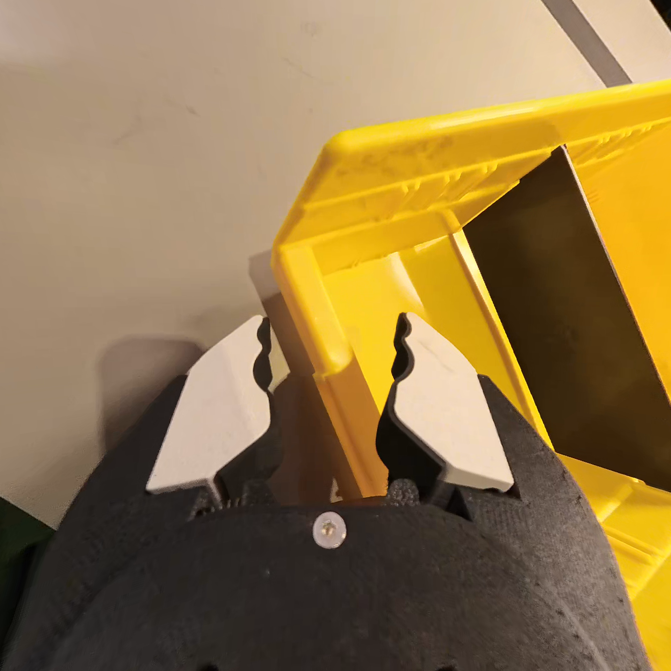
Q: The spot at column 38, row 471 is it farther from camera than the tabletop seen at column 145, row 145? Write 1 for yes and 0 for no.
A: 0
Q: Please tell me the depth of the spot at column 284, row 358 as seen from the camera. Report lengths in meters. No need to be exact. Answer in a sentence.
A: From the viewpoint of this photo, the spot at column 284, row 358 is 0.17 meters away.
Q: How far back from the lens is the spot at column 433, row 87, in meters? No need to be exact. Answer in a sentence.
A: The z-distance from the camera to the spot at column 433, row 87 is 0.23 meters.
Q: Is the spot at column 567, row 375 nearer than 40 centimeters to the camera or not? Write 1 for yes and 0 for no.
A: 1
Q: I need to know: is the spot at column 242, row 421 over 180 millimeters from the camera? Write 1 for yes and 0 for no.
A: 0
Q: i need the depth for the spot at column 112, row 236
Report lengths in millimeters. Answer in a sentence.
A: Relative to the camera, the spot at column 112, row 236 sits at a depth of 150 millimeters.
